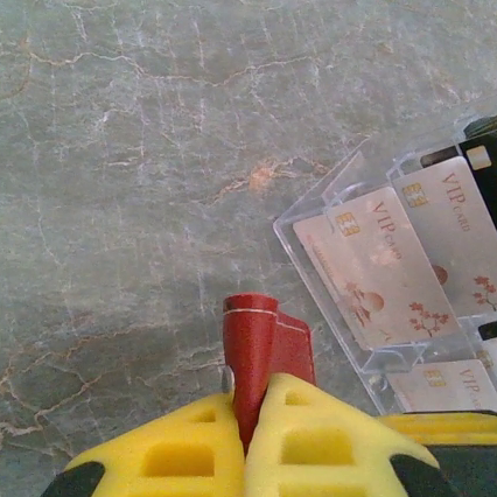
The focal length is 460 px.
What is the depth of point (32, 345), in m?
0.160
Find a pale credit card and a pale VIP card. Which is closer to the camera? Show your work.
Pale credit card: at (449, 385), depth ≈ 25.1 cm
Pale VIP card: at (441, 198), depth ≈ 21.8 cm
Depths: 21.8 < 25.1
Answer: pale VIP card
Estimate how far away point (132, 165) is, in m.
0.191
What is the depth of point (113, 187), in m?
0.185
